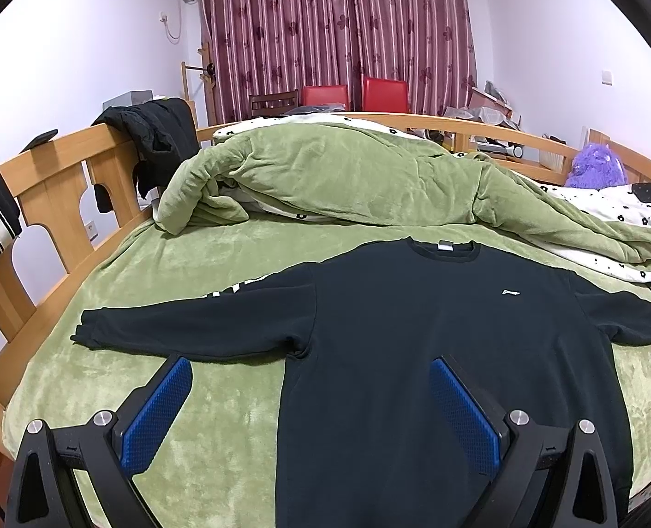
Prompt: Judging by depth only, is the spot at pixel column 217, row 77 nearer to the viewer than the green bedspread seen at column 206, row 260? Yes or no?
Response: No

Prompt: Let me check the distance from the green bedspread seen at column 206, row 260 to the spot at pixel column 217, row 77. A rough figure will do.
Response: About 2235 millimetres

Prompt: Depth-wise, the spot at pixel column 455, row 190 or the spot at pixel column 410, row 497: which comes first?
Response: The spot at pixel column 410, row 497

Prompt: Out of the spot at pixel column 368, row 255 and the spot at pixel column 230, row 70, which is closer in?
Response: The spot at pixel column 368, row 255

Prompt: In this image, is the spot at pixel column 77, row 193 over 320 millimetres away from the camera? Yes or no?
Response: Yes

Prompt: distance from camera to the spot at pixel column 143, row 340? A rough figure will do.
Response: About 391 millimetres

